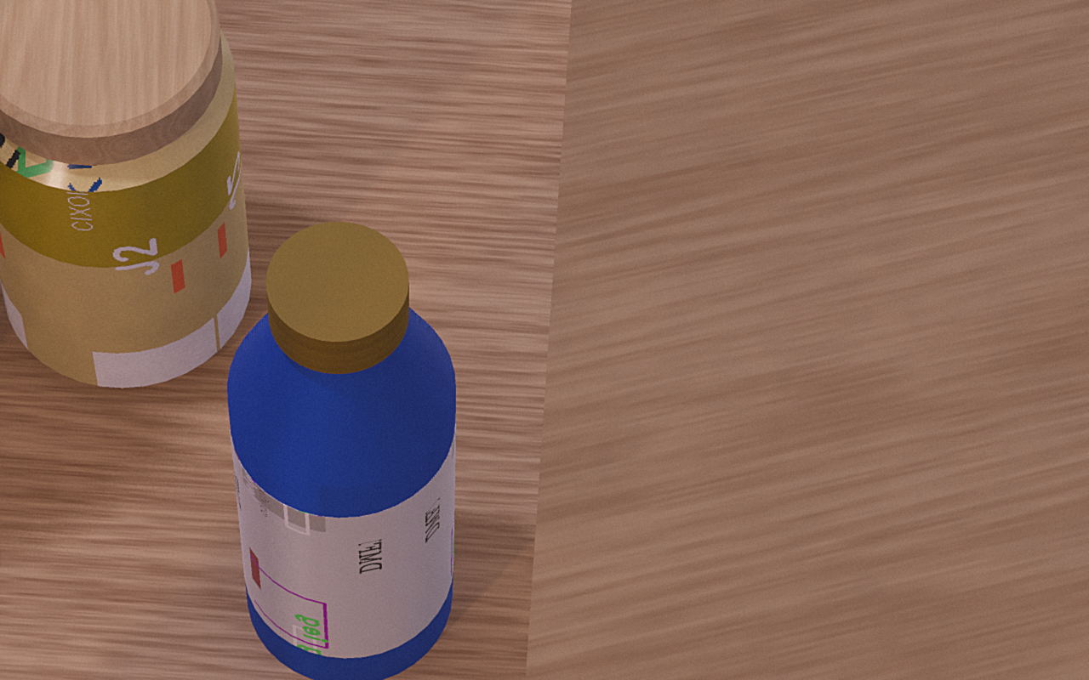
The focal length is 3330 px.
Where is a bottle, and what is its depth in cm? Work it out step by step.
Pixel: (344, 461)
Opposite edges: (232, 450), (454, 450)
Span in the image = 454 - 232 = 222 px
Actual span ~ 4.9 cm
Depth = focal length * actual span / span in the image = 3330 * 4.9 / 222 = 73.5 cm
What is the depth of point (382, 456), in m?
0.719
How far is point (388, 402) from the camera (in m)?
0.713
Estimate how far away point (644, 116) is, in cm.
180.4
